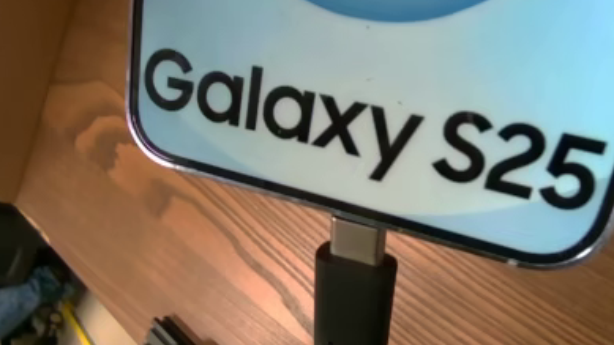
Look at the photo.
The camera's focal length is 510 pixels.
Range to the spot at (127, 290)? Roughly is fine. The camera is 62 cm from the spot at (127, 290).
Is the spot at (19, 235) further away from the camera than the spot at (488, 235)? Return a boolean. true
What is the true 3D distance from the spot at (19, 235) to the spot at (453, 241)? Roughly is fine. Best guess: 194 cm.
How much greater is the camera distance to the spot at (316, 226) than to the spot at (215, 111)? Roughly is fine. 38 cm behind.
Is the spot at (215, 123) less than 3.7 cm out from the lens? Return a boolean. false
